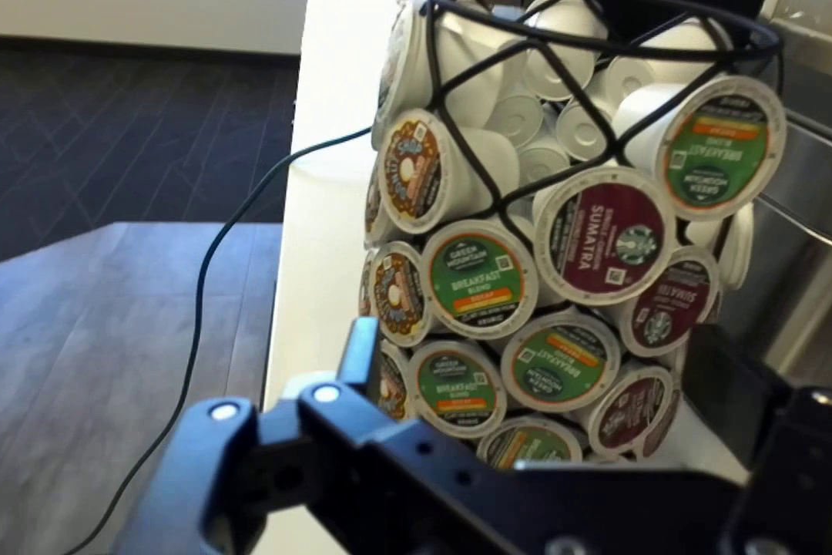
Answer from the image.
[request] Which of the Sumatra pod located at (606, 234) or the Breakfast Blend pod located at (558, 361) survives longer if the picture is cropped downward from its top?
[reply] the Breakfast Blend pod
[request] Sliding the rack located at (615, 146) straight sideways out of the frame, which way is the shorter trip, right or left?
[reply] right
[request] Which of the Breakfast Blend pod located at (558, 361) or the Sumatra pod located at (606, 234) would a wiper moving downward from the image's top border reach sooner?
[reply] the Sumatra pod
